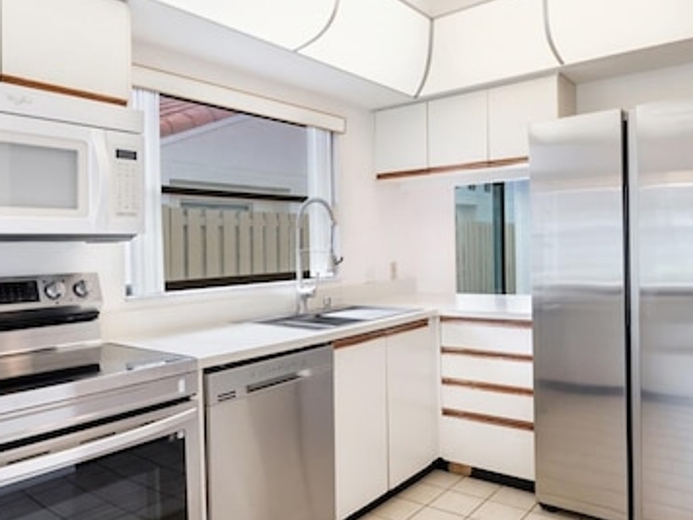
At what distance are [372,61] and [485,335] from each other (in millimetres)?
1495

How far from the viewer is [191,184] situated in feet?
8.86

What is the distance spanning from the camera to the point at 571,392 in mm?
2464

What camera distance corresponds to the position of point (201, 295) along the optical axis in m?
2.63

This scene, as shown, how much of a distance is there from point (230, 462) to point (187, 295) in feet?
2.98

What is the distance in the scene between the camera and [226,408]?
1897 millimetres

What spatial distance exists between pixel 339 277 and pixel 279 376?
1.35 m

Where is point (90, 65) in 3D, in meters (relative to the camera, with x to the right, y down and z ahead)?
(-0.84, -0.64, 1.95)

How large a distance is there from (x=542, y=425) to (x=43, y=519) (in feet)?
6.62

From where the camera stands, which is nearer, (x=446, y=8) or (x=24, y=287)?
(x=24, y=287)

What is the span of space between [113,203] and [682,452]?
2310 millimetres

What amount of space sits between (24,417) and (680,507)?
235 centimetres

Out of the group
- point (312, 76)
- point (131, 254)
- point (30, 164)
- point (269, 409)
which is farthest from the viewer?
point (312, 76)

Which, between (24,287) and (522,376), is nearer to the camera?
(24,287)

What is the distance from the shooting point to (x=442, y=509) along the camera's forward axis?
2624 mm

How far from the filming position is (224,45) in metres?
2.48

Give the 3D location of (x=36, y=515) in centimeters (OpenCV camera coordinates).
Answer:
(-76, 63, 142)

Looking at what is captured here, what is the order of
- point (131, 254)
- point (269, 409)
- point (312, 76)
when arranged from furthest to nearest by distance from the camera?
1. point (312, 76)
2. point (131, 254)
3. point (269, 409)

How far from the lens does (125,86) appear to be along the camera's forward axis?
6.70ft

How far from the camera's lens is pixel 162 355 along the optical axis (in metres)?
1.84

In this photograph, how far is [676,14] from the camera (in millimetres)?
2392

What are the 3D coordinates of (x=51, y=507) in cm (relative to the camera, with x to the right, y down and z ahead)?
(-74, 62, 144)

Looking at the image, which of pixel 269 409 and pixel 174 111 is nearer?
pixel 269 409
